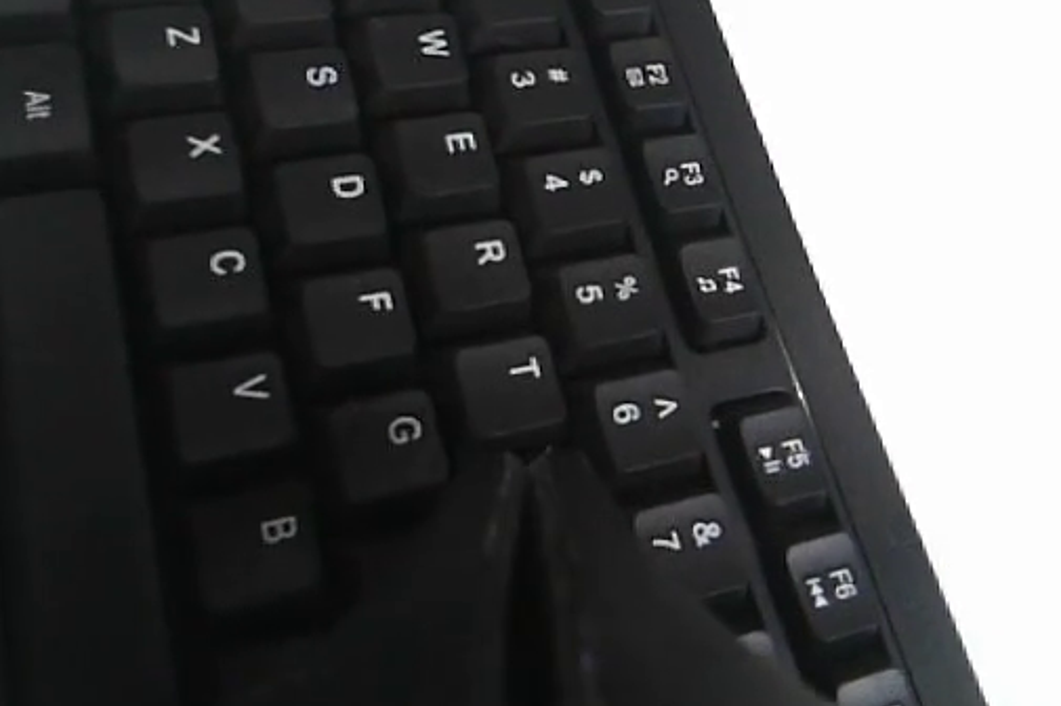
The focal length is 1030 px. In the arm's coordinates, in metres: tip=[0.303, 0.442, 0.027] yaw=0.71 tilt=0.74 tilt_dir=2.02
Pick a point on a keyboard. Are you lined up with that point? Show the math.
Keyboard: pixel (299, 169)
Spot straight below the gripper: (490, 589)
Offset right in the picture ≈ -0.029 m
Offset up in the picture ≈ 0.059 m
Picture right, in the arm's axes = (cos(yaw), sin(yaw)) = (cos(0.71), sin(0.71)) = (0.758, 0.652)
Picture up, in the arm's axes = (-sin(yaw), cos(yaw)) = (-0.652, 0.758)
Move = offset right × picture right + offset up × picture up = -0.029 × (0.758, 0.652) + 0.059 × (-0.652, 0.758) = (-0.060, 0.026) m
Target = tip + move = (0.303, 0.442) + (-0.060, 0.026) = (0.243, 0.468) m
Length of the move = √((-0.060)² + 0.026²) = 0.065 m
Lined up (within 0.02 m)? 0.065 ≥ 0.02, so no
